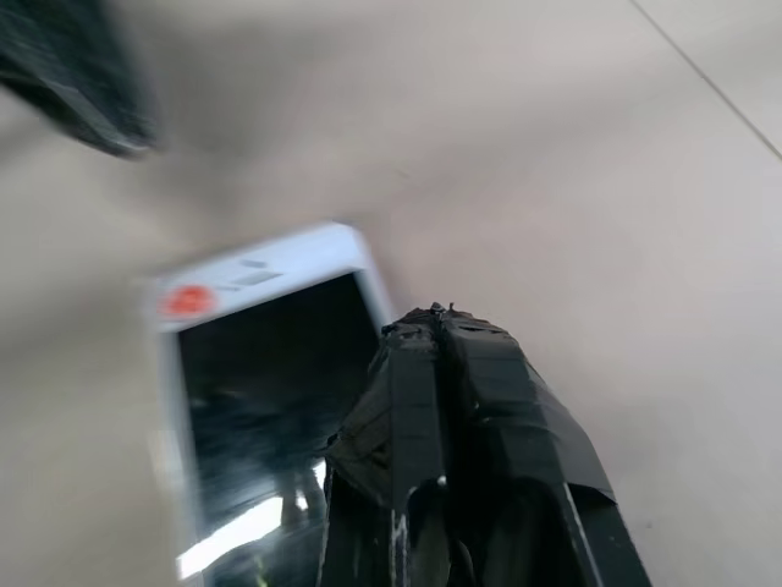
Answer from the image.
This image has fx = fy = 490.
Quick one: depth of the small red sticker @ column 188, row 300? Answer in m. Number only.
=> 0.125
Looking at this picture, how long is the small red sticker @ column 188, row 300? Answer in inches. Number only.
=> 0.5
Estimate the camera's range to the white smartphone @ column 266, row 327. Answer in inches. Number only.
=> 4.9
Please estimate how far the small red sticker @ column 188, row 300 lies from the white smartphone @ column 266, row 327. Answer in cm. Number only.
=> 2.2
